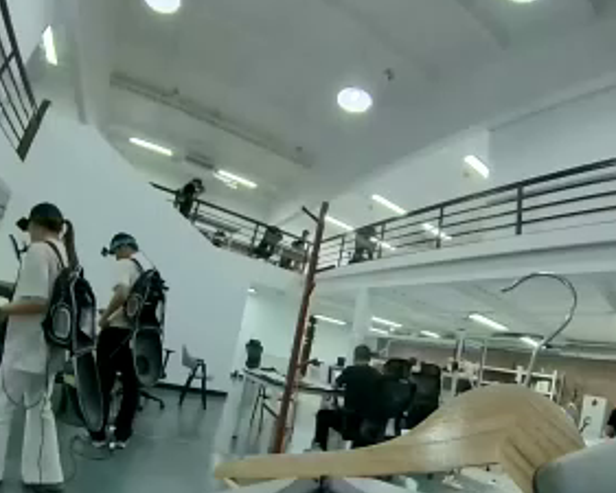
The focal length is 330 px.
the spot at (579, 150)/the spot at (119, 349) farther from lens: spot at (579, 150)
the spot at (84, 456) depth from viewpoint (m): 1.90
the spot at (112, 51) depth beyond the spot at (520, 69) (m): 1.18
d(the spot at (112, 51), the spot at (84, 456)) (m): 7.16
which nearer the spot at (437, 264) or the spot at (62, 491): spot at (62, 491)
Euclidean distance the spot at (520, 69) to the spot at (62, 491) (m): 7.38
spatial distance the spot at (579, 150) to the spot at (119, 349) (m): 6.07
